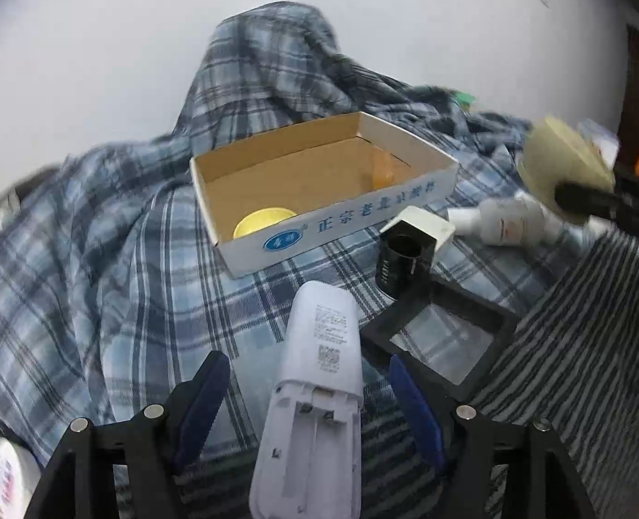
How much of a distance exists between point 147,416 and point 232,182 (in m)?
0.30

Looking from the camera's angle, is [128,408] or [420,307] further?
[420,307]

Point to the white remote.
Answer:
(314, 407)

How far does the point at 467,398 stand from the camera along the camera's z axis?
100mm

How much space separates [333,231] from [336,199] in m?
0.06

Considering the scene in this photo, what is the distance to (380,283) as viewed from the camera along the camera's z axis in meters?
0.19

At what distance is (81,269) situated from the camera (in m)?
0.19

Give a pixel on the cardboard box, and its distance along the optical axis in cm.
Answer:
(405, 192), 23.4 cm

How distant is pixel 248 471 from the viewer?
0.11m

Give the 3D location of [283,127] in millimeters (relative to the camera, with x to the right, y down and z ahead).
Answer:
(-48, -181, 356)

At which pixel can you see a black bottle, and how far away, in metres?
(402,259), 0.161 metres

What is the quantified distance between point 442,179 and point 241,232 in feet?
0.63

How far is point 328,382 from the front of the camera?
0.11m

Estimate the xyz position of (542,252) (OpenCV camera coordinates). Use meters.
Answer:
(0.205, -0.011, 0.199)

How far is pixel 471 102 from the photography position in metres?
0.43

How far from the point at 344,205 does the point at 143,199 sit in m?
0.25

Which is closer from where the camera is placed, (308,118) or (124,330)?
(124,330)

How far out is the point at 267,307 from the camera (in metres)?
0.19

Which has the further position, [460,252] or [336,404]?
[460,252]

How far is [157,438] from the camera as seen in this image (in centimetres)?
5.5

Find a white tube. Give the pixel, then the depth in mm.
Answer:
(508, 223), 185 mm

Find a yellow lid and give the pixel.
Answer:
[265,223]
